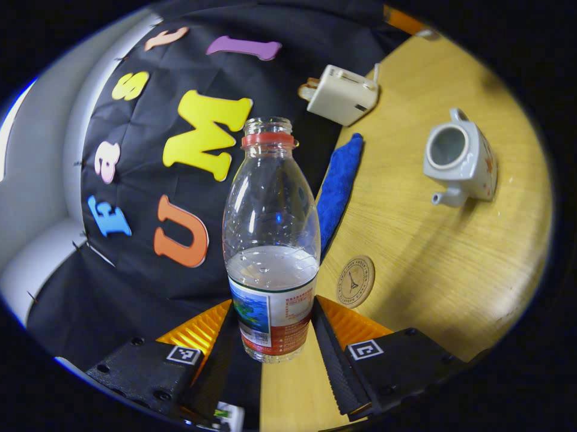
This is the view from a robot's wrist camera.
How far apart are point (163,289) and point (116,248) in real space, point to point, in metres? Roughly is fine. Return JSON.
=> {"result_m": 0.37}
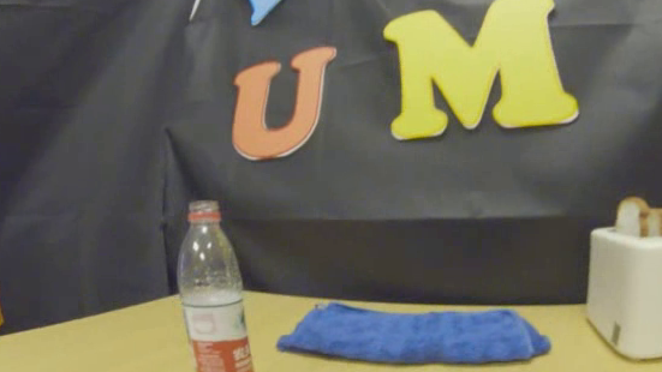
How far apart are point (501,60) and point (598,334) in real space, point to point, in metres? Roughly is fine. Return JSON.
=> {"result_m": 0.54}
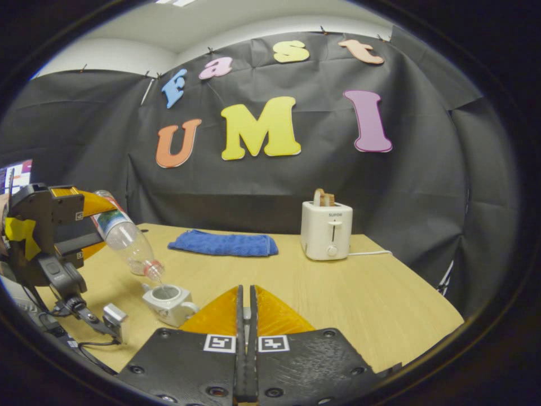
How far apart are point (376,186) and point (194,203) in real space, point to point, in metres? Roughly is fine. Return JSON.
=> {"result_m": 0.78}
